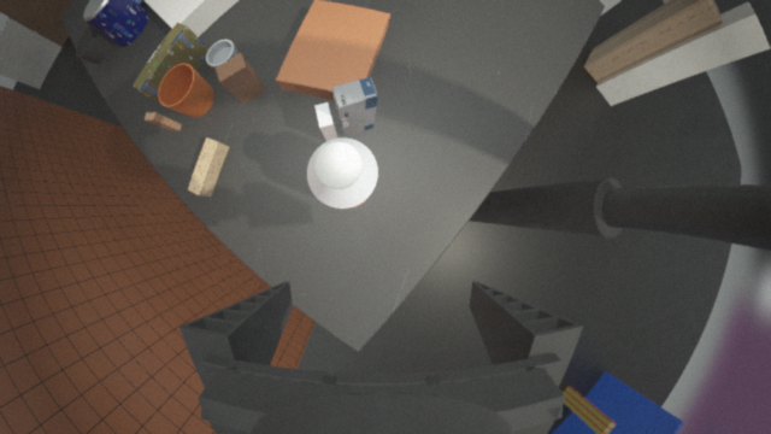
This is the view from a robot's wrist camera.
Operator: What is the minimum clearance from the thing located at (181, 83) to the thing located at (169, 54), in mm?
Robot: 11
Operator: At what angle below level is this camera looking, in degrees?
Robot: 85
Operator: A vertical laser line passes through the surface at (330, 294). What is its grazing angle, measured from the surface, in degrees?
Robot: 90
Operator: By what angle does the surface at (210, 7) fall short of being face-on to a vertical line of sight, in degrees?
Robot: 90
